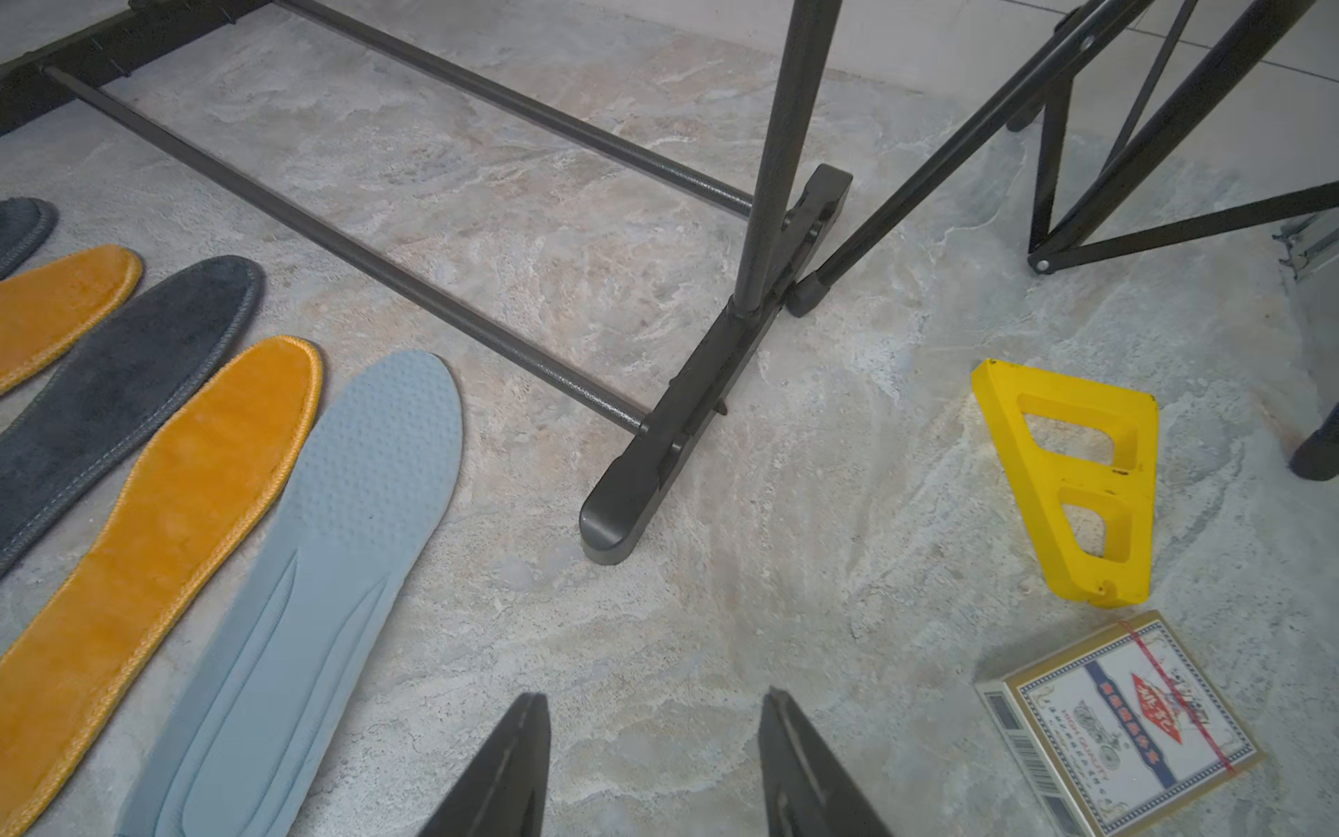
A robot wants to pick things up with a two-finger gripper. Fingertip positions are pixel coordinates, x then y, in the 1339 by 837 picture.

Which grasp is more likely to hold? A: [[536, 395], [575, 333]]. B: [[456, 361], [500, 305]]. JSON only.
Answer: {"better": "B", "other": "slips"}

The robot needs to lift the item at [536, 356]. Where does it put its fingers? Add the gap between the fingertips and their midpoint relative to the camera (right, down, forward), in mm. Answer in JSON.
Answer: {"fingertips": [[459, 352], [498, 313]], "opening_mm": 35, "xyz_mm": [-105, -64, 290]}

